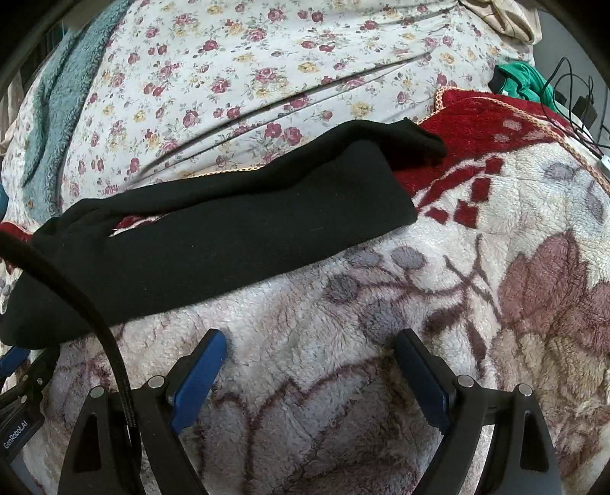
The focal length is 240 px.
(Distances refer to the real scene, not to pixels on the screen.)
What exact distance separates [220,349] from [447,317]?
12.6 centimetres

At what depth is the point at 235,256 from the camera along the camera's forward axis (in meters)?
0.14

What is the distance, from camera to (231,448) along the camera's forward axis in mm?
75

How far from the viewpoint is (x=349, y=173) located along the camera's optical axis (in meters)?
0.18

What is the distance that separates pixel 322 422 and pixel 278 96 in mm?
333

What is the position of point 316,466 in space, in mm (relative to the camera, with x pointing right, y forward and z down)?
(4, 70, 80)

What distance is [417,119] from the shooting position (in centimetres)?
25.3

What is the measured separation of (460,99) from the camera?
0.19m

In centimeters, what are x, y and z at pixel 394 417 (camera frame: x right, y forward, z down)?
(3.8, 8.1, 6.5)

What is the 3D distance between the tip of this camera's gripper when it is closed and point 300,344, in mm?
19

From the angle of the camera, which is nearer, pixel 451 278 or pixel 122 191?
pixel 451 278

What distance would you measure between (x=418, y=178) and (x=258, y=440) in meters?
0.27

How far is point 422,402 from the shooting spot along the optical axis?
0.07 metres

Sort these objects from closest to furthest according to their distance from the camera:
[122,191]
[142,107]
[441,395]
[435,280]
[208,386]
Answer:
[441,395]
[208,386]
[435,280]
[142,107]
[122,191]

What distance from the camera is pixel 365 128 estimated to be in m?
0.18

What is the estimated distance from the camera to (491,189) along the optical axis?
5.98 inches

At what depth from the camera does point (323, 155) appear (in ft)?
0.63

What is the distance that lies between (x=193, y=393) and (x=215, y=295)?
6.8cm

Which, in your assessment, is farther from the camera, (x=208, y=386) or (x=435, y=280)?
(x=435, y=280)

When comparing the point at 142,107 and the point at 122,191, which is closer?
the point at 142,107

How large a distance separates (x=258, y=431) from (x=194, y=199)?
189mm

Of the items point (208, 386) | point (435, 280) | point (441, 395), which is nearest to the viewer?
point (441, 395)

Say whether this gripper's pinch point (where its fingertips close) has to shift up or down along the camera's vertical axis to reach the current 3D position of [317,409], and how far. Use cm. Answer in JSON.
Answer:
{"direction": "down", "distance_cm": 2.4}

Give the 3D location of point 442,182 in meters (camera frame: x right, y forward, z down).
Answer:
(0.143, 0.205, -0.090)

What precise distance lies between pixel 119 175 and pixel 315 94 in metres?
0.33

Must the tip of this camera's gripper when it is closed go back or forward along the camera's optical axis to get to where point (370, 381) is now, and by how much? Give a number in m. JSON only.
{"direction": "back", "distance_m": 0.034}

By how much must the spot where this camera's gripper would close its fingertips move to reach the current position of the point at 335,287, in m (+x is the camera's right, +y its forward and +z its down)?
(0.016, 0.006, -0.025)
